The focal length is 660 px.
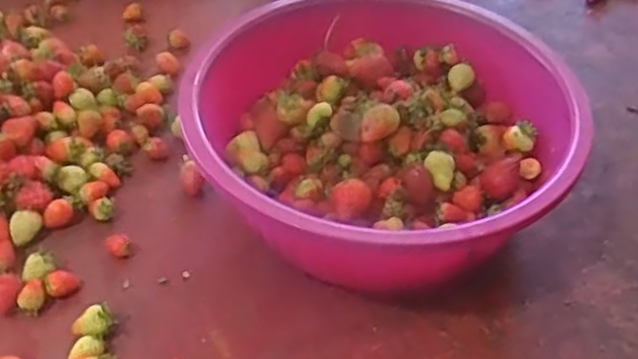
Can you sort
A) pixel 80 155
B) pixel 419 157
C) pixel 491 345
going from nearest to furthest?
pixel 491 345 → pixel 419 157 → pixel 80 155

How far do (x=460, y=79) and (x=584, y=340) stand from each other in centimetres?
26.9

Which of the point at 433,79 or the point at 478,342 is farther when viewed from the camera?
the point at 433,79

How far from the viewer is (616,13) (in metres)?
0.849

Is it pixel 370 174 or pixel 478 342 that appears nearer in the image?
pixel 478 342

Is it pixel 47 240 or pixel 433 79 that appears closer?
pixel 47 240

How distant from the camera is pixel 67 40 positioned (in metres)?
0.809

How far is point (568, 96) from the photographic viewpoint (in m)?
0.568

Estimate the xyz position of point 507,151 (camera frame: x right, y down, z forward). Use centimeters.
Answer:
(17.5, -2.6, 60.9)

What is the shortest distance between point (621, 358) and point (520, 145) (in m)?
0.201

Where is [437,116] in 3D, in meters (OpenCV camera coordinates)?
(0.104, -0.055, 0.580)

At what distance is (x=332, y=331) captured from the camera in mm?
532

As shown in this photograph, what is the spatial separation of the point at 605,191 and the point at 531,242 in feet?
0.369

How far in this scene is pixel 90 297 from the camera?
55.0 centimetres

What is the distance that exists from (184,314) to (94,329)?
69 millimetres

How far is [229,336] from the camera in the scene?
20.72 inches

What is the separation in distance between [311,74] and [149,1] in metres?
0.321

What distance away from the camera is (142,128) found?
675mm

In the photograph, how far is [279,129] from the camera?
0.615 meters

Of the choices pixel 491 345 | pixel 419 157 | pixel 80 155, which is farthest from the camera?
pixel 80 155

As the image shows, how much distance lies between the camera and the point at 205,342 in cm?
52.2

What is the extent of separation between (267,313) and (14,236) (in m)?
0.232

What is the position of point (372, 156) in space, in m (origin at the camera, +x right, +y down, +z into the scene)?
(0.046, -0.020, 0.580)
